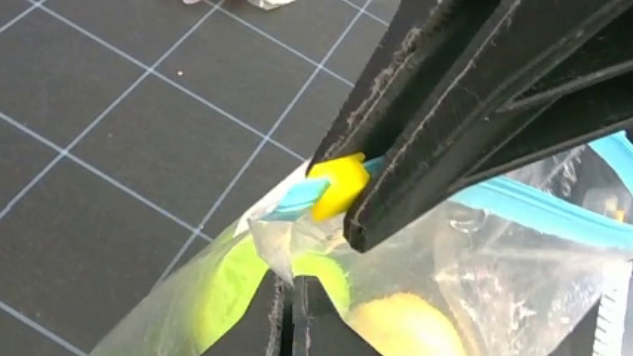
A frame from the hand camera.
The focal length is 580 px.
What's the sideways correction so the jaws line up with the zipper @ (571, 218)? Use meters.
Right: 0.070 meters

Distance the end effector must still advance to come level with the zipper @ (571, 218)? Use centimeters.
Roughly 1.0 centimeters

